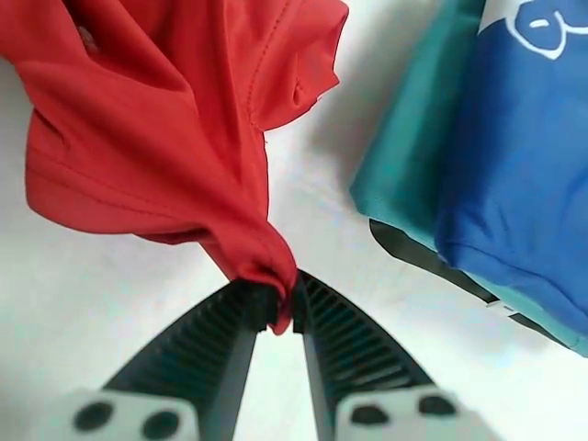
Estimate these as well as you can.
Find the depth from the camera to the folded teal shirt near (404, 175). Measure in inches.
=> Approx. 6.7 inches.
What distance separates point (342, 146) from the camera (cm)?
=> Approx. 22.3 centimeters.
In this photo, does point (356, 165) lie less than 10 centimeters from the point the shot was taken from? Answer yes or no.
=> No.
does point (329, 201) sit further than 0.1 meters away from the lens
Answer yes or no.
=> Yes.
